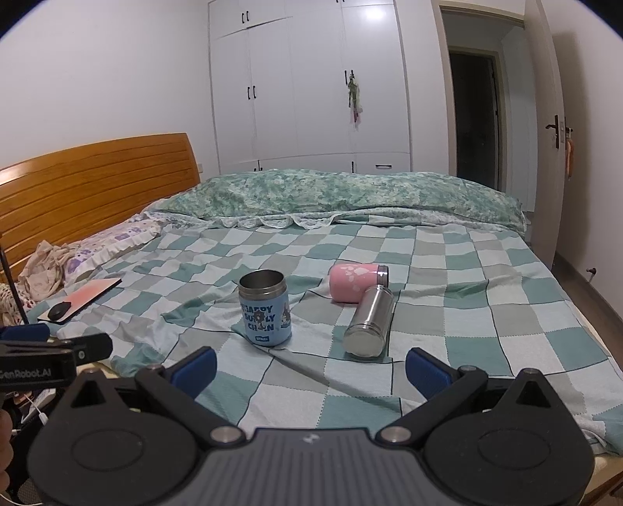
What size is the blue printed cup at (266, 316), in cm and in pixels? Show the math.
Real size ~ 12.9 cm
Endpoints: (260, 270), (270, 346)
Size in pixels = sqrt((270 - 260)**2 + (346 - 270)**2) = 77 px
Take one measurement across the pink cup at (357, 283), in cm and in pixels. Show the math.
Real size ~ 11.4 cm
Endpoints: (329, 283), (388, 283)
Size in pixels = 388 - 329 = 59 px
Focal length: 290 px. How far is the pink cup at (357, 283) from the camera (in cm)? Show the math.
Distance from the camera = focal length * real size / size in pixels = 290 * 11.4 / 59 = 56.0 cm
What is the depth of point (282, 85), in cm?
196.4
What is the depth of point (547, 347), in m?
0.36
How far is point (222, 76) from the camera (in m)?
2.05
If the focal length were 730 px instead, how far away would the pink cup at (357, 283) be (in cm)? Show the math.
Distance from the camera = focal length * real size / size in pixels = 730 * 11.4 / 59 = 141.1 cm
